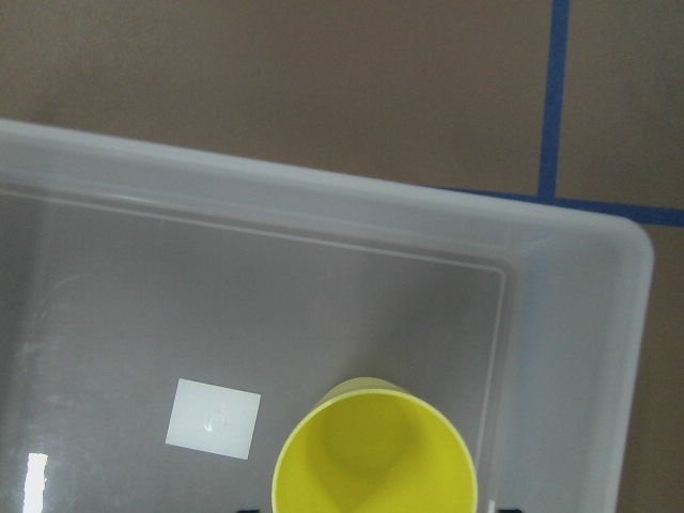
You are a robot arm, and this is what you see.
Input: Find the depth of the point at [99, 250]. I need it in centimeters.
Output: 30.2 cm.
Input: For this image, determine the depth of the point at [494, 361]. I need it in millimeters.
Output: 292 mm.
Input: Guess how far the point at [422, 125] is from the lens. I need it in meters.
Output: 0.304 m.
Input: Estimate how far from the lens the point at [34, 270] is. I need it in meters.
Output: 0.302 m.
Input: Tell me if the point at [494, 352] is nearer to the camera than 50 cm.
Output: Yes.
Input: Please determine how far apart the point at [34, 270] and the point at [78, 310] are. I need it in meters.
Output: 0.037 m.
